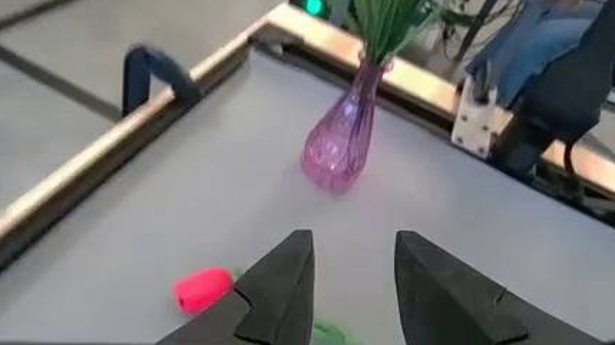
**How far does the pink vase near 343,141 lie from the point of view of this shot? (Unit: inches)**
About 18.6 in from the camera.

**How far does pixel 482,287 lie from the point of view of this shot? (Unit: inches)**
About 3.0 in from the camera.

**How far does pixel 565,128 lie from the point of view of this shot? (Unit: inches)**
About 19.9 in from the camera.

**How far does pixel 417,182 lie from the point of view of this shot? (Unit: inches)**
About 21.1 in from the camera.

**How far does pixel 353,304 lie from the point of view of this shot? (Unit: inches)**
About 16.0 in from the camera.

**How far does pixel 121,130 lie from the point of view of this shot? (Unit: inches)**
About 18.3 in from the camera.

